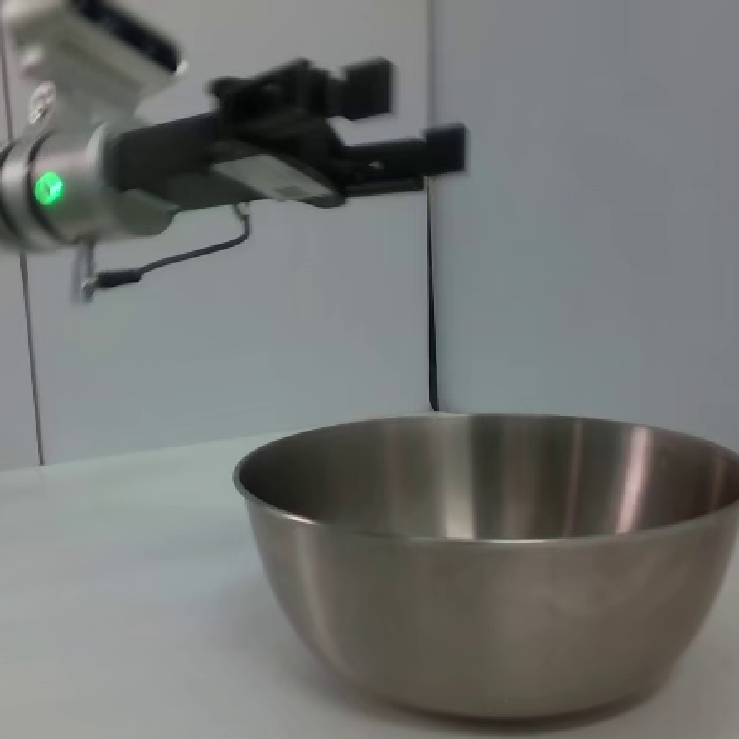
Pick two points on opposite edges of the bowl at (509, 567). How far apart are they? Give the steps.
Real size ≈ 18.0 cm
Edge pixels: (264, 567), (726, 567)
Size in pixels = 726 − 264 = 462 px
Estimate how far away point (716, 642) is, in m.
0.467
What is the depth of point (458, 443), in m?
0.539
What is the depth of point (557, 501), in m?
0.509
